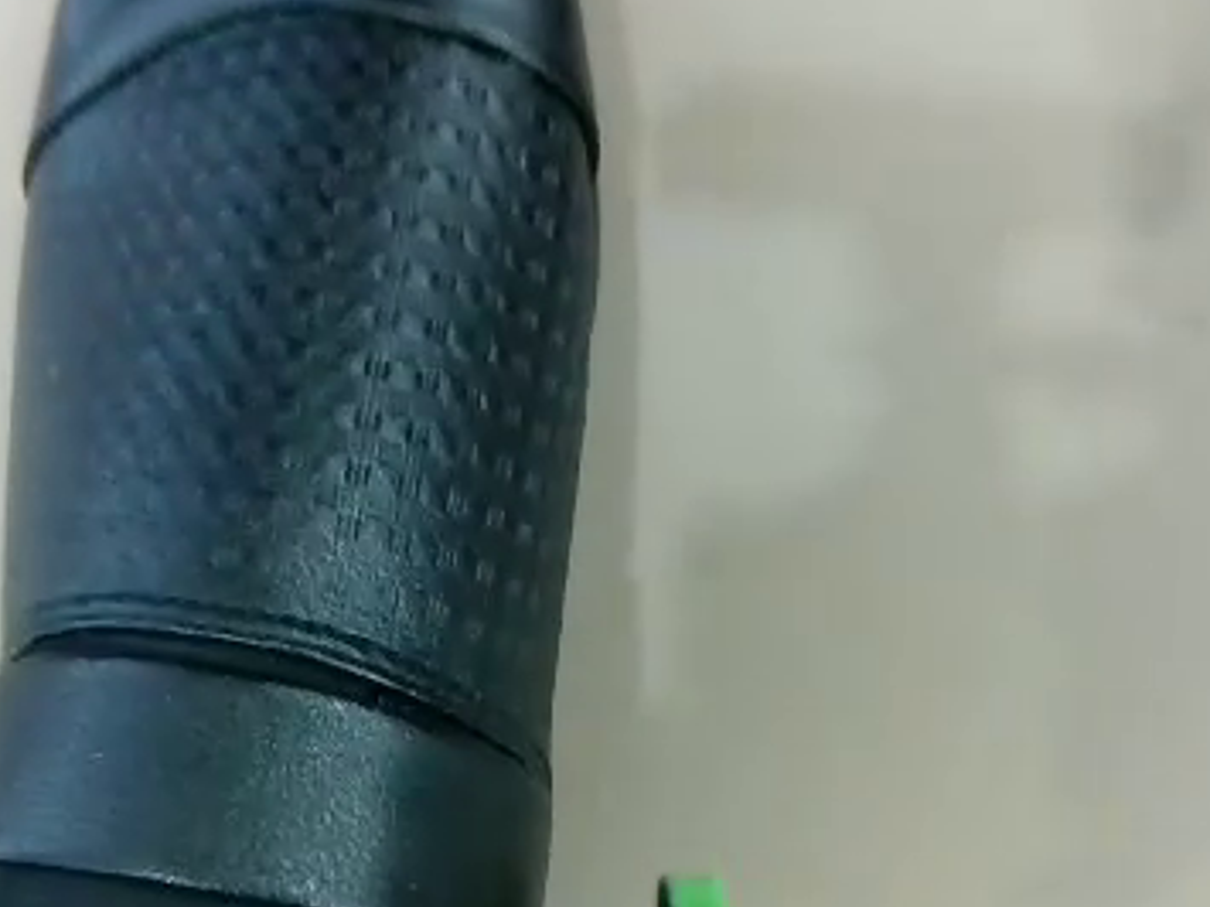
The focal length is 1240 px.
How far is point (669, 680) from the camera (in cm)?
19.9
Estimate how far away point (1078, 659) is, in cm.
18.5
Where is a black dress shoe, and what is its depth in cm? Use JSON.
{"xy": [250, 816], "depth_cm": 11.8}
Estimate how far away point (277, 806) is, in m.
0.119
